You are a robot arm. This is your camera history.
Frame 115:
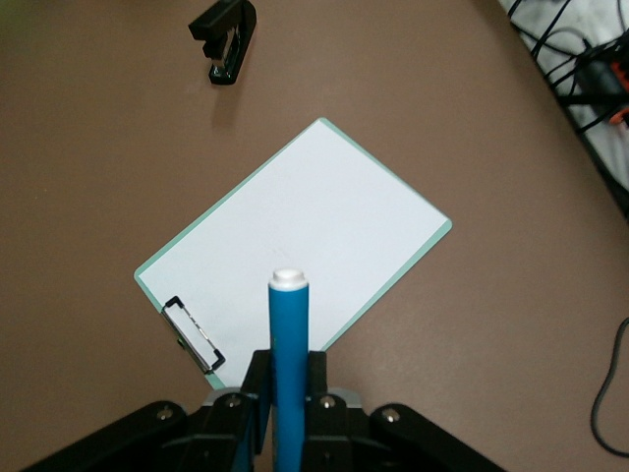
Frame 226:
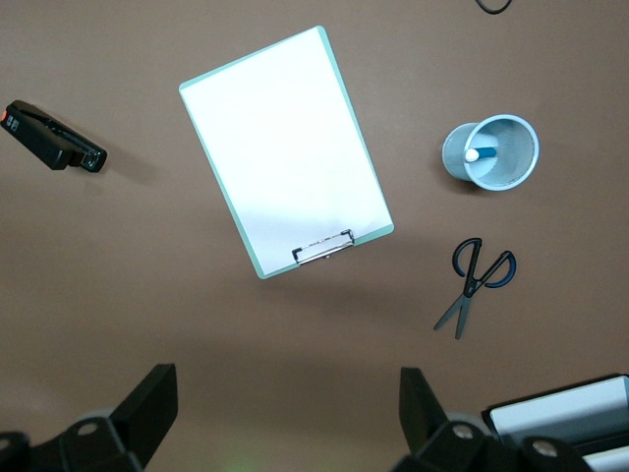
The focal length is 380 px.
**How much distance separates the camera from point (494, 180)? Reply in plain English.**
The camera sees point (494, 180) at a depth of 50.3 centimeters.

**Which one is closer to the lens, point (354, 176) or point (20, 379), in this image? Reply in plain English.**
Of the two, point (354, 176) and point (20, 379), the one nearest the camera is point (354, 176).

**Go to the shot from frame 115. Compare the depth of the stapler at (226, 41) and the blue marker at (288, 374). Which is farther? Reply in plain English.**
From the camera's viewpoint, the farther of the stapler at (226, 41) and the blue marker at (288, 374) is the stapler.

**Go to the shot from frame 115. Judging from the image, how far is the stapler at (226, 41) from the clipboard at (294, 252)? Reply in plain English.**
As the crow flies, the stapler at (226, 41) to the clipboard at (294, 252) is 31.7 centimeters.

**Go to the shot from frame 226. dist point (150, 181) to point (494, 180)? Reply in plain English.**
The real-world distance between point (150, 181) and point (494, 180) is approximately 49.0 centimeters.

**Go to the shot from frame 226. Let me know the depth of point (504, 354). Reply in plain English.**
By my estimate, point (504, 354) is 60.8 centimeters from the camera.

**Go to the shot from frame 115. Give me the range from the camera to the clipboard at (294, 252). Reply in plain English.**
The clipboard at (294, 252) lies at roughly 43.5 centimeters from the camera.

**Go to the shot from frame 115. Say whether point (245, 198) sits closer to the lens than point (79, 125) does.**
yes

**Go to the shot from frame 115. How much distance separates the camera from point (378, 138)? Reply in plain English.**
Point (378, 138) has a depth from the camera of 48.0 centimeters.

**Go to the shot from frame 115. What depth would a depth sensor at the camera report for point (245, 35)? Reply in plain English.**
The camera is separated from point (245, 35) by 55.9 centimeters.

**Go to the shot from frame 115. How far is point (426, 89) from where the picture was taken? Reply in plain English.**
Along the camera's viewing axis, point (426, 89) is 49.9 centimeters out.

